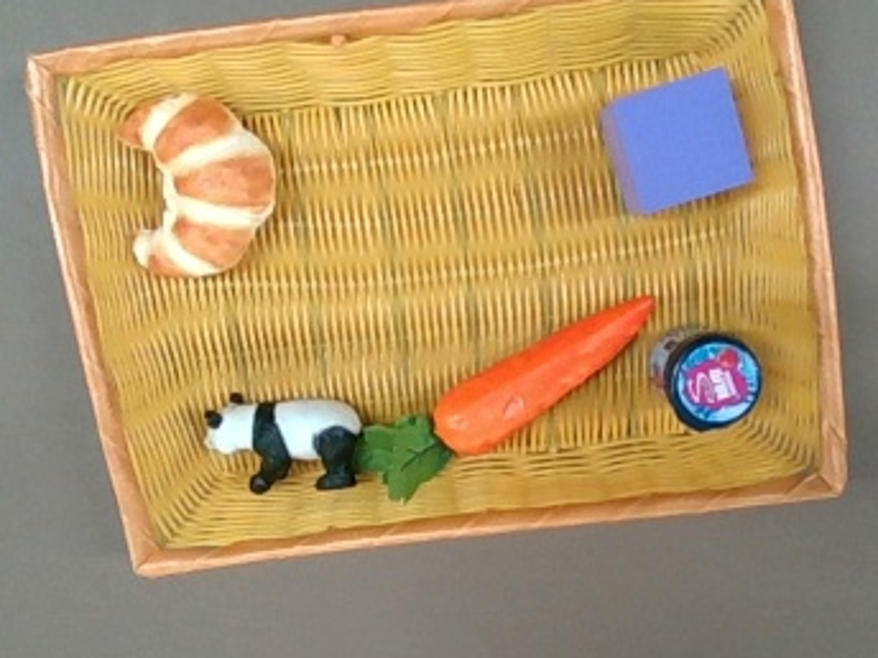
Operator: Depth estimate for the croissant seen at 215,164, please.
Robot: about 523mm
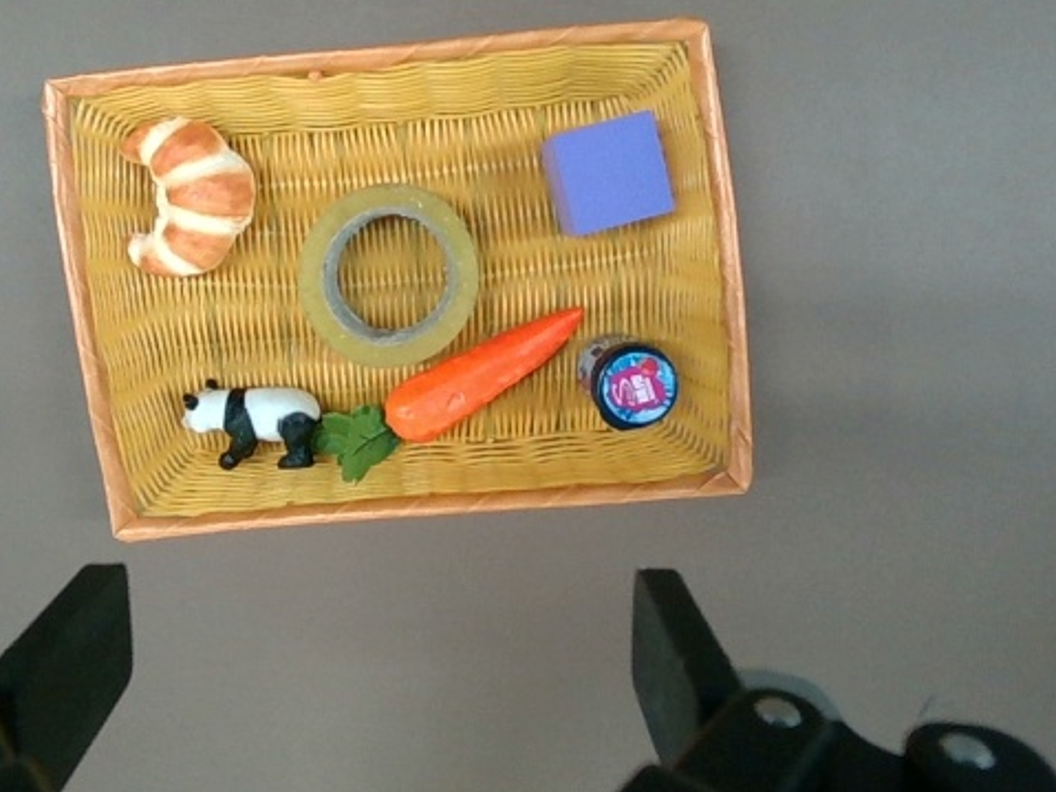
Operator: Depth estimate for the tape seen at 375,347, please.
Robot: about 525mm
